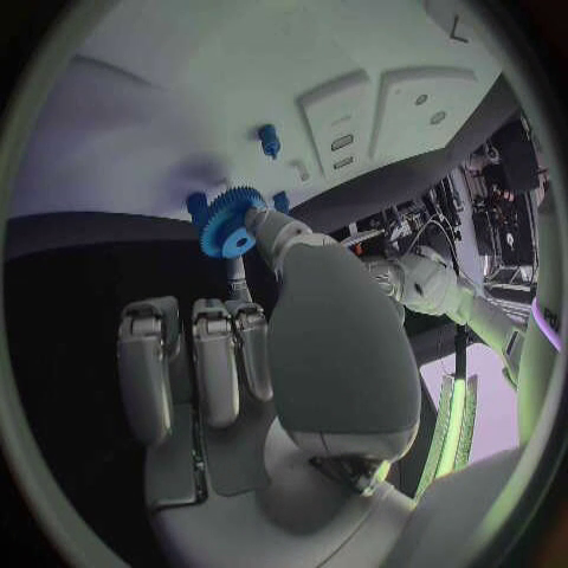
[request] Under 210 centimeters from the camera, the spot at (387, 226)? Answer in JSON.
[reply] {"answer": true}
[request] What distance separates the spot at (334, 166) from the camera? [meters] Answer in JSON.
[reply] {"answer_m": 0.159}
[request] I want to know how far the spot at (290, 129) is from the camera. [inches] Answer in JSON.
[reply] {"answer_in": 4.1}
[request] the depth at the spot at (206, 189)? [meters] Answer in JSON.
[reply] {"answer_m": 0.137}
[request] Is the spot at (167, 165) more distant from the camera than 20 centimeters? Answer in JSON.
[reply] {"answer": false}
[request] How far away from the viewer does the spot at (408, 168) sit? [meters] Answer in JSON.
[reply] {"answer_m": 0.207}
